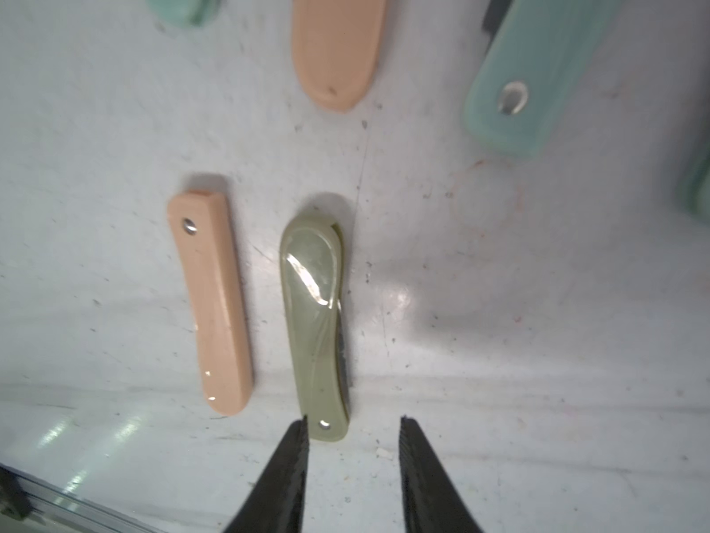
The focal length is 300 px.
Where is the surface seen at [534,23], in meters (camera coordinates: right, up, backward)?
(0.038, 0.048, -0.063)

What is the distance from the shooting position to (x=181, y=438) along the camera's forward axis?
0.18 metres

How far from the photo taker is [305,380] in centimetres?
12.1

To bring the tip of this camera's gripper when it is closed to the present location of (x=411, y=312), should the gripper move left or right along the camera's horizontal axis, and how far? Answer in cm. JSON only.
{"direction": "right", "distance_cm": 2.1}

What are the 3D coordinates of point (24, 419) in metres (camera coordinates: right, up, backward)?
(-0.246, -0.106, -0.220)

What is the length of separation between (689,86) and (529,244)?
0.04 metres

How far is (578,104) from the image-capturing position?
7.4cm

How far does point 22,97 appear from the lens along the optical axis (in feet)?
0.35

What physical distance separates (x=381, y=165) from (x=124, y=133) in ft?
0.30

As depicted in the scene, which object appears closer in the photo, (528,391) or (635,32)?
(635,32)

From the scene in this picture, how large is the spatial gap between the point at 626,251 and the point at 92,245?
0.649 feet

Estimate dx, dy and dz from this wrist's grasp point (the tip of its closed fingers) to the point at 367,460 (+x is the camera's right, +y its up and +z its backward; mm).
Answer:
(6, -40, -55)

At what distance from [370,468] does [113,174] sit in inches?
6.57

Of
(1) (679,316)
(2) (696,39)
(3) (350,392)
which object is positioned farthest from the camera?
(3) (350,392)

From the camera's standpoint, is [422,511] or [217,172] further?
[217,172]

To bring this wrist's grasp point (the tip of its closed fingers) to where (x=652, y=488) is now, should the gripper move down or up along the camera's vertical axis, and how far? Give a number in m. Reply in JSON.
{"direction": "down", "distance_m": 0.030}

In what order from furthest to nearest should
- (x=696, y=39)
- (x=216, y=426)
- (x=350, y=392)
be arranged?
(x=216, y=426), (x=350, y=392), (x=696, y=39)

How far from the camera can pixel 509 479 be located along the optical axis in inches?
5.25

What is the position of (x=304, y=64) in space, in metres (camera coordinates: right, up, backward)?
(-0.013, 0.047, -0.074)

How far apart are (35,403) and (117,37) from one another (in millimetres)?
243

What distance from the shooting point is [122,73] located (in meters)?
0.10

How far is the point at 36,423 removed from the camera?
218mm

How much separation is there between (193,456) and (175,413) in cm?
3.6

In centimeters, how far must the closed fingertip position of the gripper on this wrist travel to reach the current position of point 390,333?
3.6

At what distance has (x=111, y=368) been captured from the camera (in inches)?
6.56

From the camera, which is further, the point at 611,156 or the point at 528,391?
the point at 528,391

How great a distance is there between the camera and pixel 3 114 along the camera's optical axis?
11.2 cm
